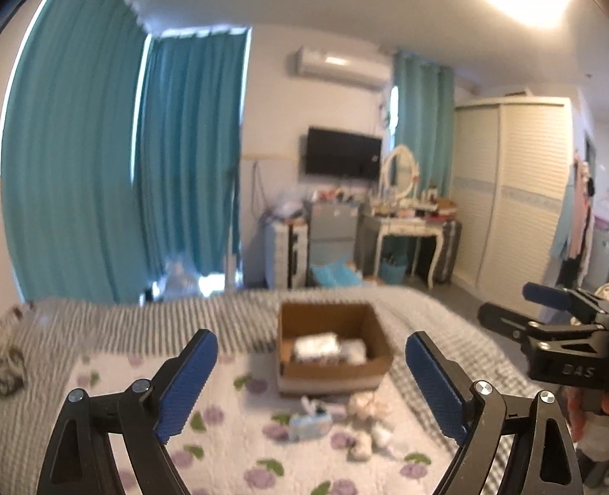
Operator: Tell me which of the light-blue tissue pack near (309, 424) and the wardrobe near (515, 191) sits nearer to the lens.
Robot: the light-blue tissue pack
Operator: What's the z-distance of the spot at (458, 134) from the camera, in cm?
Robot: 230.1 cm
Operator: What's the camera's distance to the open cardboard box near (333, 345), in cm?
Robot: 45.7 cm
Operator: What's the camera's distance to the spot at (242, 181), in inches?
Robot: 83.6 in
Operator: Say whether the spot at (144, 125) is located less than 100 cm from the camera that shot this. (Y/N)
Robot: N
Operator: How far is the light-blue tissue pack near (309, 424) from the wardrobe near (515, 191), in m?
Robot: 2.452 m
